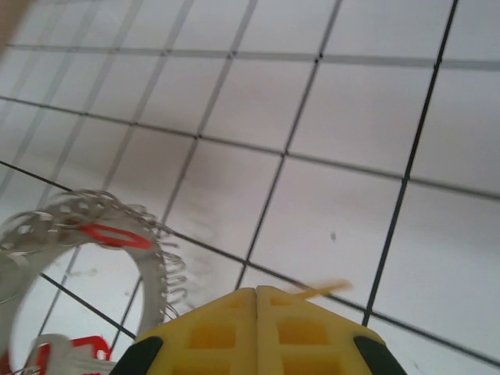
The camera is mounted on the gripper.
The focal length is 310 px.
| the white tile seen at (360, 119) aperture needed | 9.3 cm |
| the white tile seen at (360, 119) camera range | 25.6 cm |
